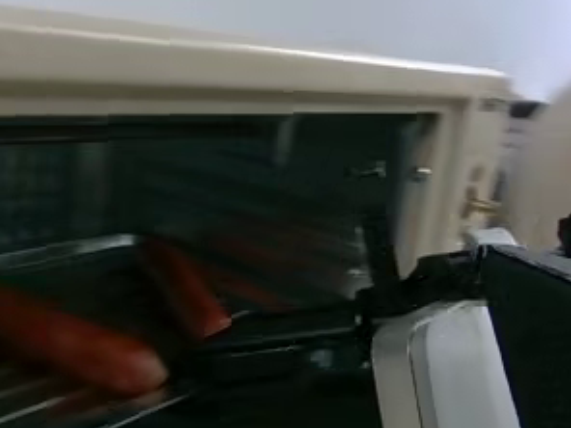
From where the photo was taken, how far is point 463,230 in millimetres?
388

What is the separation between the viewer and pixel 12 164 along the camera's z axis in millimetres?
447

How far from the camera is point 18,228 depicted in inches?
18.19

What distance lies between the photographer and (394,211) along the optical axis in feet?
1.198

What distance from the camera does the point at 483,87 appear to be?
360mm

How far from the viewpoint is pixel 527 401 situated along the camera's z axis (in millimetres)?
95

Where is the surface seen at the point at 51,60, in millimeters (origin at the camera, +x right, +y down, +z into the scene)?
(-46, -30, 146)

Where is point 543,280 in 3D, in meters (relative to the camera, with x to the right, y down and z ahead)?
(0.030, 0.008, 0.094)

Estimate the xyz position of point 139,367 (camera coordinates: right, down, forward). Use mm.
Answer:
(-60, 63, 307)

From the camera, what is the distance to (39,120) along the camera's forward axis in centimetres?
15.8

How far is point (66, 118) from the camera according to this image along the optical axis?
160mm

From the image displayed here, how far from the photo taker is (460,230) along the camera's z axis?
0.382 m
